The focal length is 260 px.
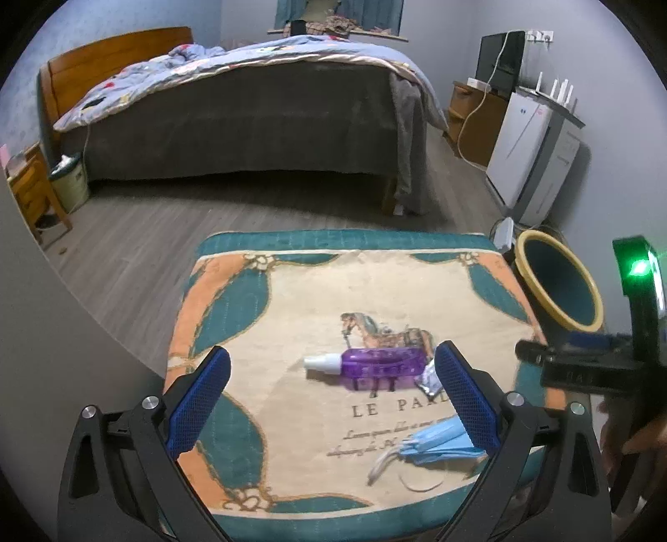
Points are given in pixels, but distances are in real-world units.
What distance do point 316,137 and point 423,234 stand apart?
1.575 feet

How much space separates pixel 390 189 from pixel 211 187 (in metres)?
0.683

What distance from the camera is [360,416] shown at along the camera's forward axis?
23.1cm

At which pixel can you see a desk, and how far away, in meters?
[234,309], 0.299 meters

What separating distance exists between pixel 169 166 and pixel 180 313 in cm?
85.3

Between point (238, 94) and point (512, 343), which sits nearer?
point (512, 343)

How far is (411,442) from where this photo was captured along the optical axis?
0.193 m

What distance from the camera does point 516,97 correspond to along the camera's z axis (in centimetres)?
75.1

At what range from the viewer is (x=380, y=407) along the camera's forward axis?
238 mm

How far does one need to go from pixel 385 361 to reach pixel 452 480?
0.507ft

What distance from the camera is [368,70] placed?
535 millimetres

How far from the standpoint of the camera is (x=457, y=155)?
4.552 feet

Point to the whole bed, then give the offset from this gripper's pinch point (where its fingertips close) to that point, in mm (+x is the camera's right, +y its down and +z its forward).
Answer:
(249, 113), offset (-259, -537, 518)

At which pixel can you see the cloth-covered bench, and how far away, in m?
(291, 300), 0.316 m

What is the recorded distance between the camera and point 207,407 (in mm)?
80

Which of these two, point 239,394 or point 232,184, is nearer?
point 239,394

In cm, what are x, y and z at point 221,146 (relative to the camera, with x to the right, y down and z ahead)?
(-38.4, -44.1, 73.6)

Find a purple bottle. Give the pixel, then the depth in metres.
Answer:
(379,364), 0.249 metres

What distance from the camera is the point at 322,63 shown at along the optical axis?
54.0cm

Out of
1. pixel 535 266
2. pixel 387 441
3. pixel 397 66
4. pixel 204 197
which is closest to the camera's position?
pixel 387 441

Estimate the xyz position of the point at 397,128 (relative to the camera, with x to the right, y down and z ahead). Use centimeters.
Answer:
(17.0, -39.4, 59.2)
